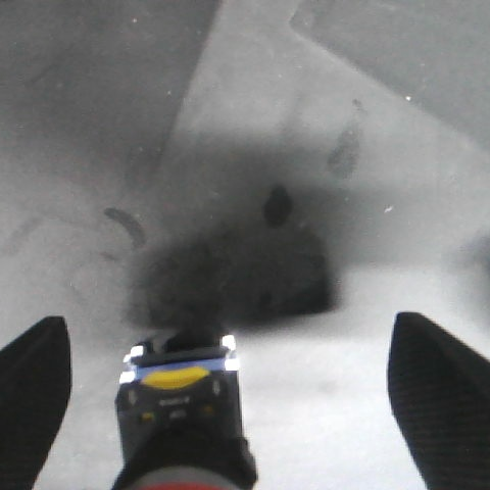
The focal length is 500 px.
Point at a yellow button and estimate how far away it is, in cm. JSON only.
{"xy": [180, 378], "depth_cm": 11.0}
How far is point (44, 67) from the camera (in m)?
0.139
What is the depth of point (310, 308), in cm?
15.3
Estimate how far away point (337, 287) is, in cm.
15.3
